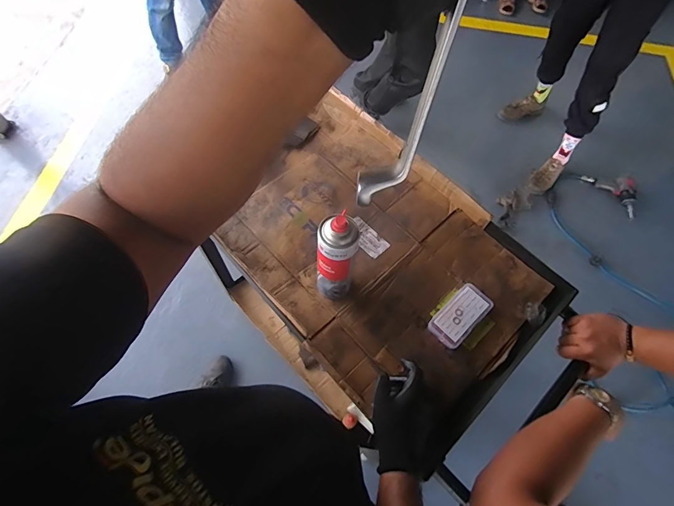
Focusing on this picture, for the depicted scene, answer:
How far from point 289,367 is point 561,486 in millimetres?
986

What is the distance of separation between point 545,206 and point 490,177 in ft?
0.953

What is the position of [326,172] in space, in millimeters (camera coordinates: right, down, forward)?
(-25, -185, 859)

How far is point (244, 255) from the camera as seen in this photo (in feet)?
2.472

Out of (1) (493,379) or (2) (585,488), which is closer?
(1) (493,379)

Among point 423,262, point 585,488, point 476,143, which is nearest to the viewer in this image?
point 423,262

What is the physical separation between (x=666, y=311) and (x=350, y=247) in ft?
5.205

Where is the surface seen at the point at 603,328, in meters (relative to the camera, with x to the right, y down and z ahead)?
(0.486, 0.137, 0.676)

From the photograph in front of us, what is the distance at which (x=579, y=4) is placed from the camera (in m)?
1.595

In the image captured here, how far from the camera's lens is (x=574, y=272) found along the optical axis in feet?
5.154

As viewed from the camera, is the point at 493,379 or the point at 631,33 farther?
the point at 631,33

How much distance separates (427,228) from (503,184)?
122.3cm

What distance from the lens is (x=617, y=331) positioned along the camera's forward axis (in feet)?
2.170

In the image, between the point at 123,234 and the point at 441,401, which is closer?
the point at 123,234

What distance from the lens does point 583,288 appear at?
5.057 feet

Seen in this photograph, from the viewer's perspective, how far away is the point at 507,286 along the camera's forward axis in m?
0.746

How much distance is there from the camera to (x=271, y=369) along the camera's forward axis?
1.373 metres

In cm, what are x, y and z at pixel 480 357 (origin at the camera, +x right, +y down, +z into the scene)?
(26.4, 19.2, 68.2)

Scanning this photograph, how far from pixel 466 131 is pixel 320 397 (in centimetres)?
157.1

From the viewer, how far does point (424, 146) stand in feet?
6.476

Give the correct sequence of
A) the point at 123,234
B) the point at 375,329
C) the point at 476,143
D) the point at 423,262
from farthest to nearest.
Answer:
1. the point at 476,143
2. the point at 423,262
3. the point at 375,329
4. the point at 123,234

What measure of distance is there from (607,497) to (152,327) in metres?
1.814

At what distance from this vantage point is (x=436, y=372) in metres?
0.658
